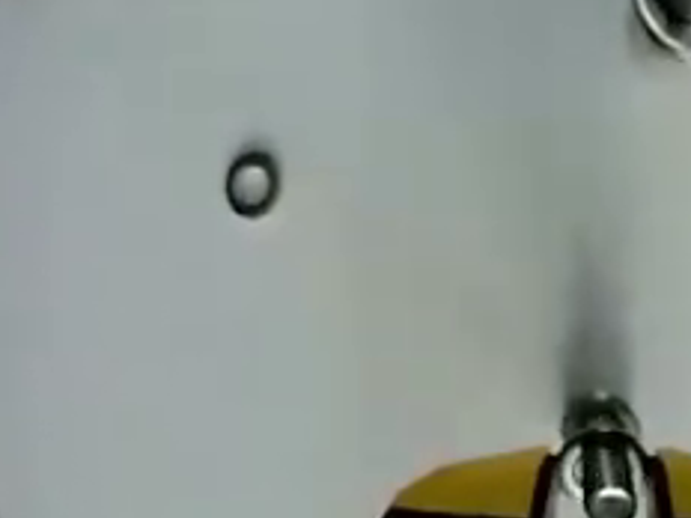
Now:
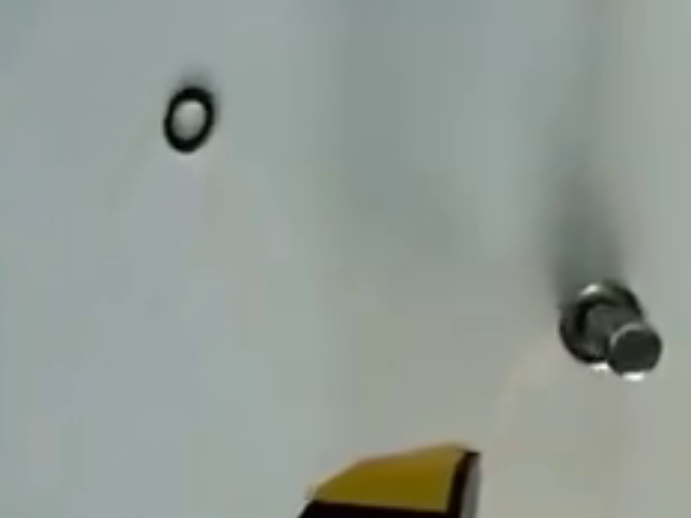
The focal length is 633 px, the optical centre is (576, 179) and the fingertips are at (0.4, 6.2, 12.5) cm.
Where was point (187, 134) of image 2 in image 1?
[249, 199]
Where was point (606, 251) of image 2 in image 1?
[630, 367]
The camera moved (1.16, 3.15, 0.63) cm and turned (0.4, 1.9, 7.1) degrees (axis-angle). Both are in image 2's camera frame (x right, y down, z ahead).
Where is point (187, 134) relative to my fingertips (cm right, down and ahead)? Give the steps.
Match in image 1: (249, 199)
Lens distortion: too large to triangulate
Depth ≈ 15.5 cm
Right of the camera ≈ -11.0 cm
Down from the camera ≈ -1.3 cm
Offset = (right, down, depth) - fingertips = (-11.0, -1.3, 15.5) - (0.4, 6.2, 12.5) = (-11.4, -7.5, 3.0) cm
Between the fingers? no
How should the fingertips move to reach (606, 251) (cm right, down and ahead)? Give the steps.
Match in image 1: (630, 367)
Lens distortion: small
Corrected for the turn = (630, 367) rotated by (-0.4, -1.9, -7.1) degrees = (632, 364)
Disparity in y = 364 - 251 = 113 px
Pixels from centre = 364 - 179 = 185 px
Depth = (focal length · move down - pixels from centre · move ahead) / disparity = (633 · 3.15 - 185 · 0.63) / 113 = (1993.95 - 116.55) / 113 = 1877.4 / 113 = 16.6 cm
Right of the camera = (x - centre x) · depth / focal length = (606 - 576) · 16.6 / 633 = 0.8 cm
Down from the camera = (y - centre y) · depth / focal length = (251 - 179) · 16.6 / 633 = 1.9 cm
Offset = (right, down, depth) - fingertips = (0.8, 1.9, 16.6) - (0.4, 6.2, 12.5) = (0.4, -4.3, 4.1) cm
Between the fingers? no
